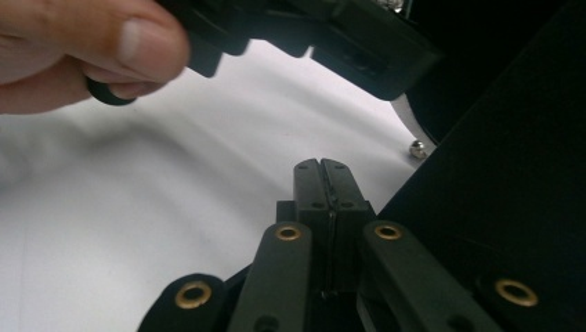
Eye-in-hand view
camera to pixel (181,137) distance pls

18.0cm

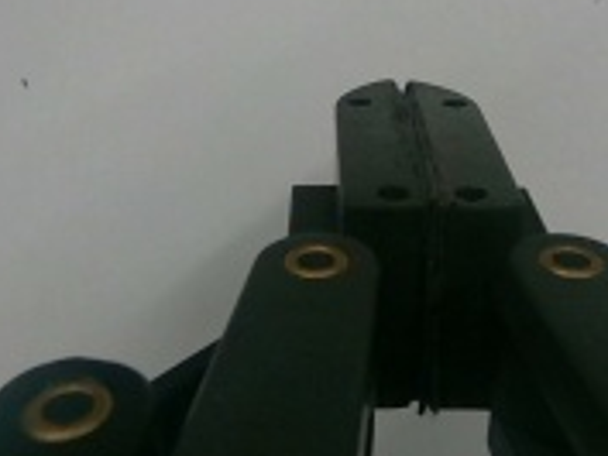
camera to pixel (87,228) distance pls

14.2cm

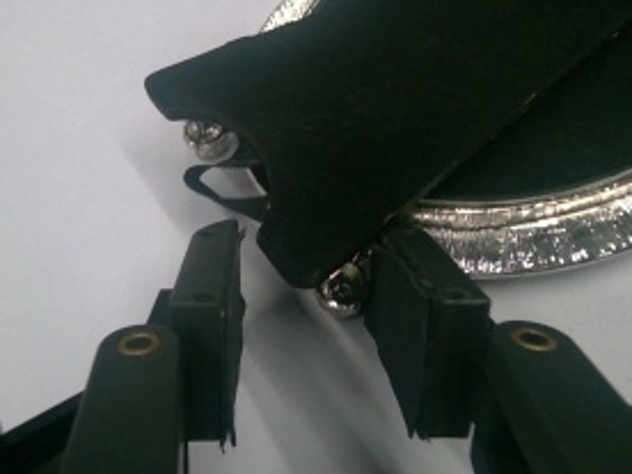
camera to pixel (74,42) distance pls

16.1cm

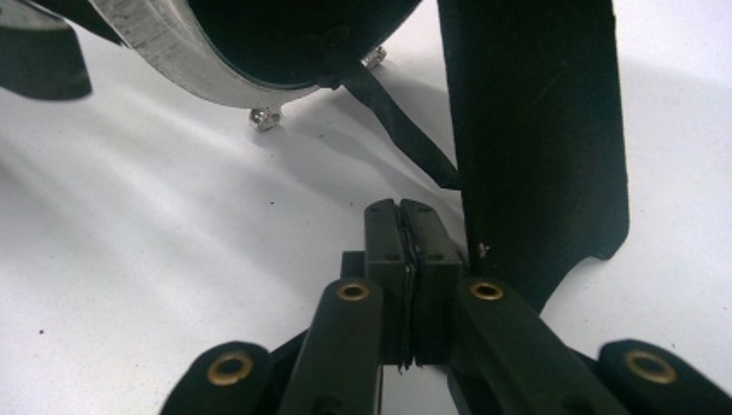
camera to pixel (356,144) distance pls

14.8cm

